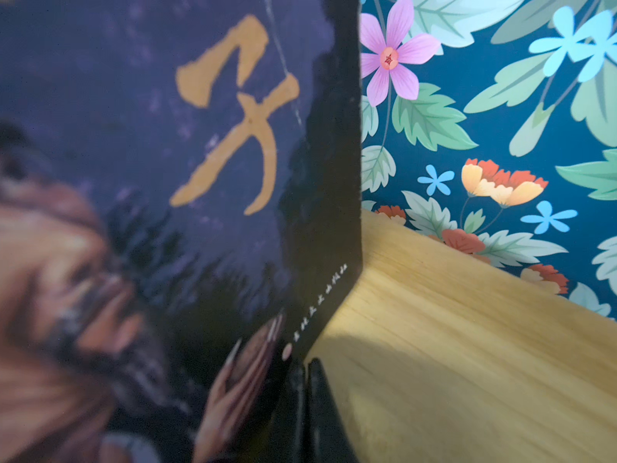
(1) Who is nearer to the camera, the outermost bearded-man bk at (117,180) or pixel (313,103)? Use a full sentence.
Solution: Weighing the outermost bearded-man bk at (117,180) against pixel (313,103) for camera distance, the nearer is the outermost bearded-man bk at (117,180).
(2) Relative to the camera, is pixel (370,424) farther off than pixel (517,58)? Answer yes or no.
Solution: No.
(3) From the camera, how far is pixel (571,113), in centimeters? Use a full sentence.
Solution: Seen from the camera, pixel (571,113) lies at a depth of 18.8 centimetres.
